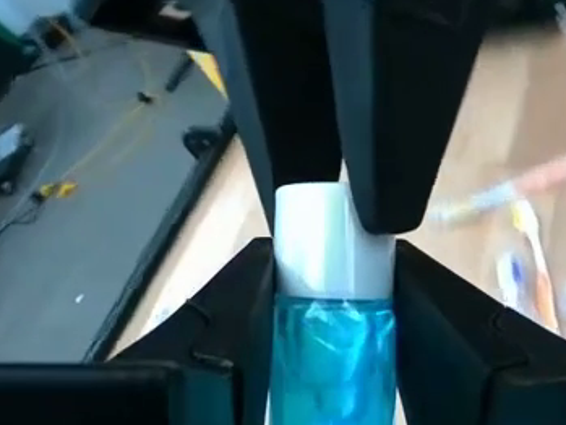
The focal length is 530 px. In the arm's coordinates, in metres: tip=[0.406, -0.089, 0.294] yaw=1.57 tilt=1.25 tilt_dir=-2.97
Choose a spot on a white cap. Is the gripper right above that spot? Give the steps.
White cap: pixel (334, 260)
Where the gripper would land: (325, 262)
Error right in the image ~ 0.006 m
Error up in the image ~ -0.011 m
Image right, in the arm's axes = (cos(yaw), sin(yaw)) = (cos(1.57), sin(1.57)) = (0.001, 1.000)
Image up, in the arm's axes = (-sin(yaw), cos(yaw)) = (-1.000, 0.001)
Move = error right * image right + error up * image up = 0.006 * (0.001, 1.000) + (-0.011) * (-1.000, 0.001) = (0.011, 0.006) m
New position = tip + move = (0.406, -0.089) + (0.011, 0.006) = (0.417, -0.083) m
Distance to move = sqrt(0.011**2 + 0.006**2) = 0.013 m
Lined up (within 0.02 m)? 0.013 < 0.02, so yes
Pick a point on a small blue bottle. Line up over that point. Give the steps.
Small blue bottle: pixel (331, 383)
Where the gripper would land: (325, 262)
Error right in the image ~ -0.001 m
Error up in the image ~ -0.027 m
Image right, in the arm's axes = (cos(yaw), sin(yaw)) = (cos(1.57), sin(1.57)) = (0.001, 1.000)
Image up, in the arm's axes = (-sin(yaw), cos(yaw)) = (-1.000, 0.001)
Move = error right * image right + error up * image up = -0.001 * (0.001, 1.000) + (-0.027) * (-1.000, 0.001) = (0.027, -0.001) m
New position = tip + move = (0.406, -0.089) + (0.027, -0.001) = (0.433, -0.090) m
Distance to move = sqrt(0.027**2 + (-0.001)**2) = 0.027 m
Already lined up (within 0.02 m)? 0.027 >= 0.02, so no
